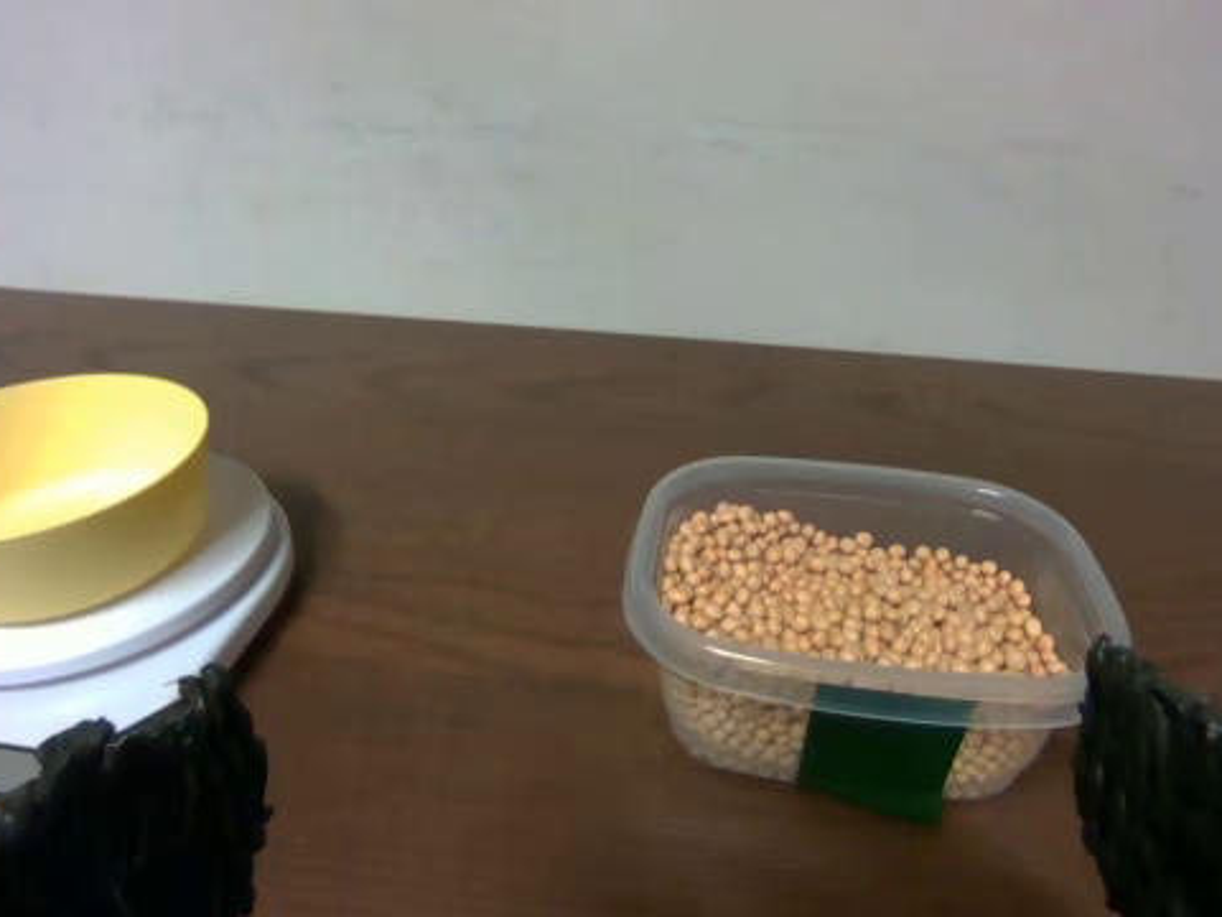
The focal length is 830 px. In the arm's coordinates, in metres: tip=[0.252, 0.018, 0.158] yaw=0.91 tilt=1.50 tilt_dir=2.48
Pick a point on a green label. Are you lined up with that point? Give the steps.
Green label: pixel (874, 762)
Where the gripper would land if lowered vertically: below the picture
Offset right in the picture ≈ 0.075 m
Offset up in the picture ≈ 0.119 m
Picture right, in the arm's axes = (cos(yaw), sin(yaw)) = (cos(0.91), sin(0.91)) = (0.614, 0.790)
Picture up, in the arm's axes = (-sin(yaw), cos(yaw)) = (-0.790, 0.614)
Move = offset right · picture right + offset up · picture up = 0.075 · (0.614, 0.790) + 0.119 · (-0.790, 0.614) = (-0.048, 0.132) m
New position = tip + move = (0.252, 0.018) + (-0.048, 0.132) = (0.204, 0.150) m
Length of the move = √((-0.048)² + 0.132²) = 0.140 m
Lined up (within 0.02 m)? 0.140 ≥ 0.02, so no
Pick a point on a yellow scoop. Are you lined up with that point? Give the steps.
Yellow scoop: pixel (26, 495)
Where the gripper would land if lowered vertically: below the picture
Offset right in the picture ≈ -0.256 m
Offset up in the picture ≈ 0.218 m
Picture right, in the arm's axes = (cos(yaw), sin(yaw)) = (cos(0.91), sin(0.91)) = (0.614, 0.790)
Picture up, in the arm's axes = (-sin(yaw), cos(yaw)) = (-0.790, 0.614)
Move = offset right · picture right + offset up · picture up = -0.256 · (0.614, 0.790) + 0.218 · (-0.790, 0.614) = (-0.329, -0.068) m
New position = tip + move = (0.252, 0.018) + (-0.329, -0.068) = (-0.077, -0.050) m
Length of the move = √((-0.329)² + (-0.068)²) = 0.336 m
Lined up (within 0.02 m)? 0.336 ≥ 0.02, so no
